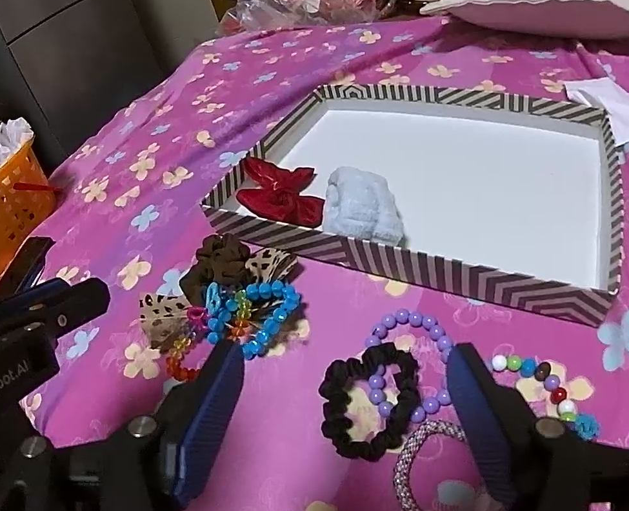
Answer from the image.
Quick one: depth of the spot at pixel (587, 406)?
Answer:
17.4 cm
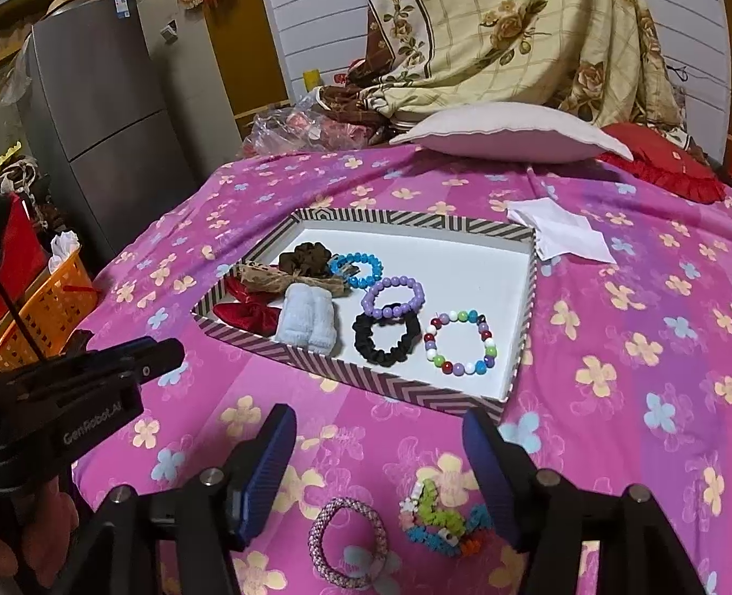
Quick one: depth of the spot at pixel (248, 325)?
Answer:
30.4 cm
